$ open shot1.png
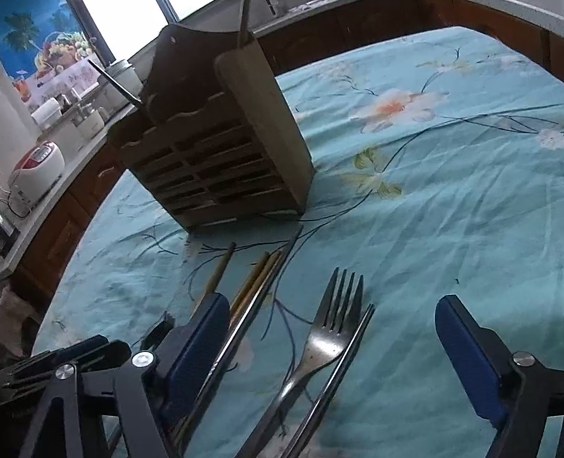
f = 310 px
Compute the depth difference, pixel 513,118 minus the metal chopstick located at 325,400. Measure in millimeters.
The difference in camera distance, pixel 513,118 minus the metal chopstick located at 325,400, is 54 mm.
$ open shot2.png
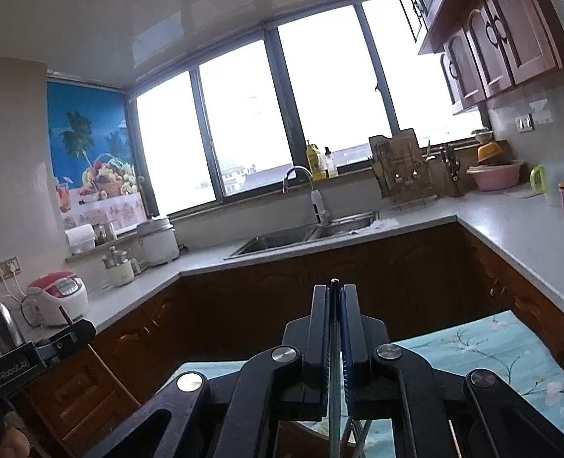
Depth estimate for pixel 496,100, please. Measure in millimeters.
The estimated depth of pixel 496,100 from the camera is 1276 mm.
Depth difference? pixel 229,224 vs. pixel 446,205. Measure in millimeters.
The range offset of pixel 229,224 beyond pixel 446,205 is 813 mm.
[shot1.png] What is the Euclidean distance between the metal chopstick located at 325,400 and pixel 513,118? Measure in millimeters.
Straight-line distance, the metal chopstick located at 325,400 to pixel 513,118: 249 mm.
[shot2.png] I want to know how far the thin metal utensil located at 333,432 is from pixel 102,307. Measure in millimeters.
The segment joining the thin metal utensil located at 333,432 and pixel 102,307 has a length of 1403 mm.
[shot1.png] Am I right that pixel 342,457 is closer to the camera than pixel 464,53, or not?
yes
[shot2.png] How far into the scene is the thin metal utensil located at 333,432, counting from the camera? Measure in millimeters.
The thin metal utensil located at 333,432 has a depth from the camera of 95 mm.
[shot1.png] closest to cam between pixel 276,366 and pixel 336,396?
Of pixel 276,366 and pixel 336,396, the camera is closer to pixel 336,396.
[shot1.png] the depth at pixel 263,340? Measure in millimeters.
Seen from the camera, pixel 263,340 lies at a depth of 173 mm.
